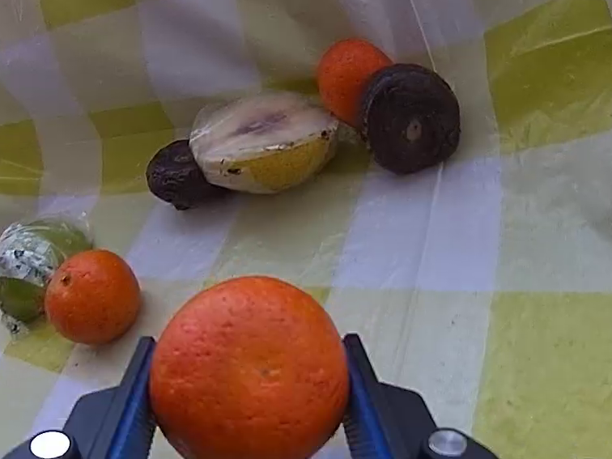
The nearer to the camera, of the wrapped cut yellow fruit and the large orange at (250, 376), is the large orange.
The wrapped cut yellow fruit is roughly 2.3 in across.
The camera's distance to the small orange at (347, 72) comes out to 7.4 in.
